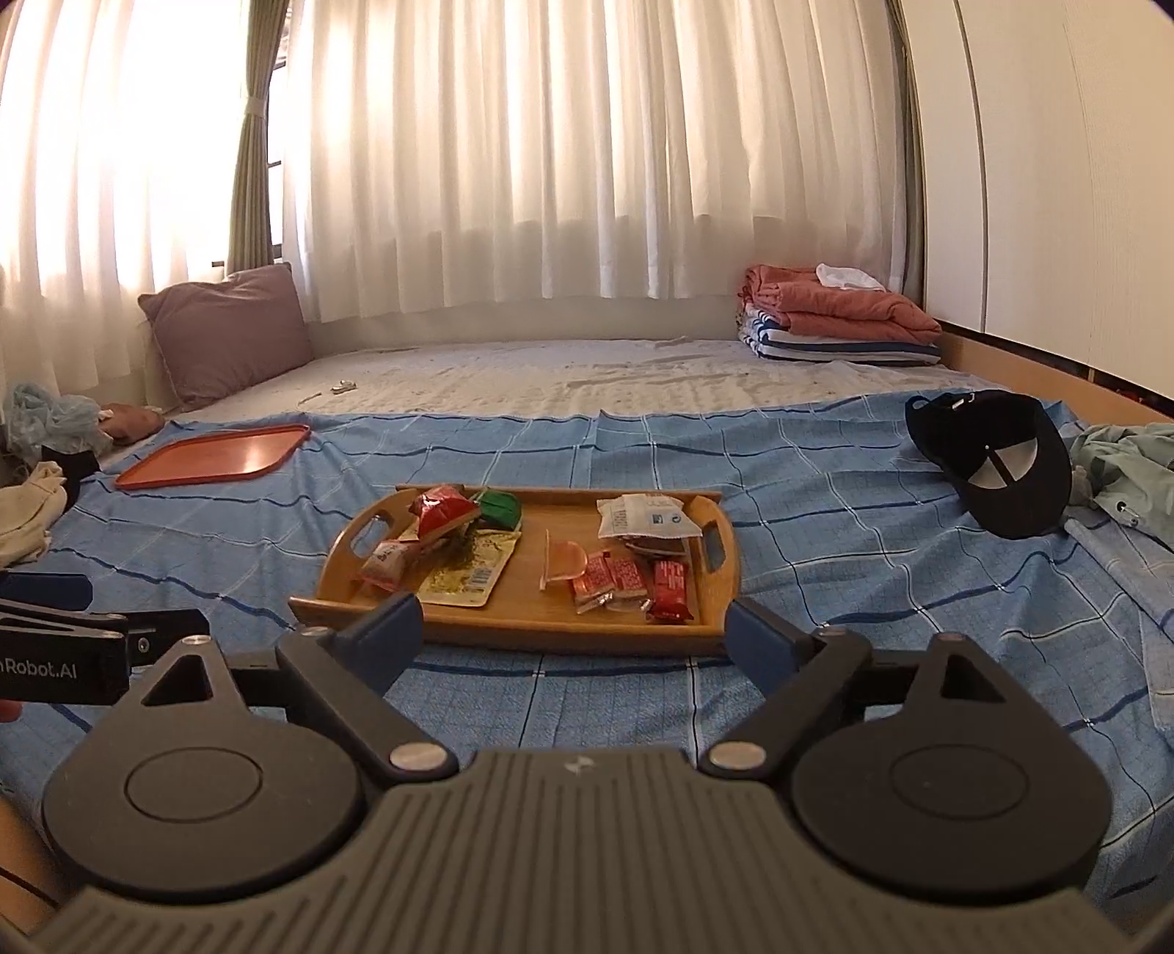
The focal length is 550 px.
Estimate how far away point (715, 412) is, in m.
0.97
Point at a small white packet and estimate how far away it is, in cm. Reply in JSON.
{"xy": [633, 514], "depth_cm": 50.4}
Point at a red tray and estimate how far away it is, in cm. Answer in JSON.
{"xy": [230, 455], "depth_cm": 82.6}
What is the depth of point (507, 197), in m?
1.59
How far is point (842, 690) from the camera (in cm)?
7.0
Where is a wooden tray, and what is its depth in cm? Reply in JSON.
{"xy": [519, 617], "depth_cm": 41.7}
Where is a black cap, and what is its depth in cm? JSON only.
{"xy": [996, 445], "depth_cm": 62.3}
